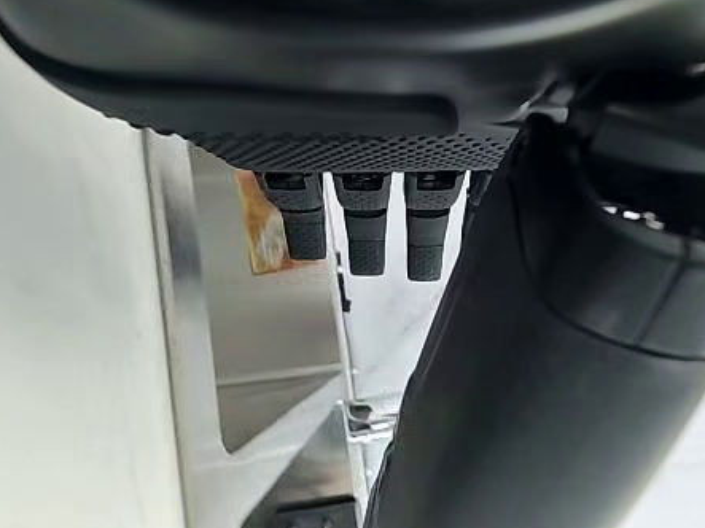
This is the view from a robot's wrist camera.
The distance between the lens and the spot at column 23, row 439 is 4.0 inches.
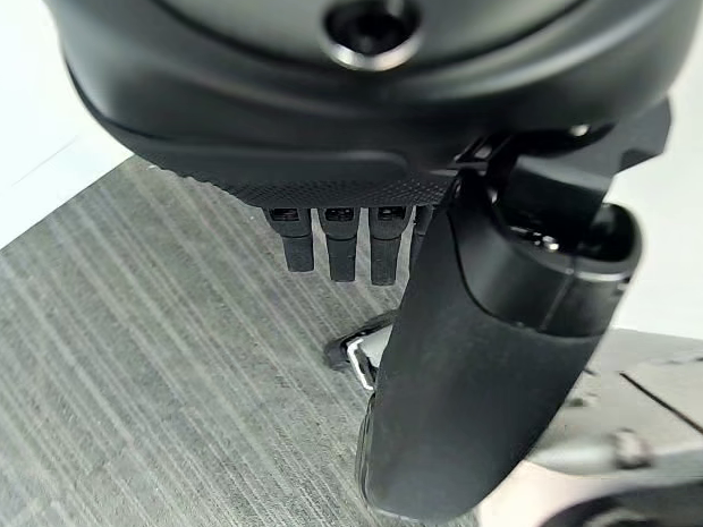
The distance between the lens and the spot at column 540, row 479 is 3.1 inches.
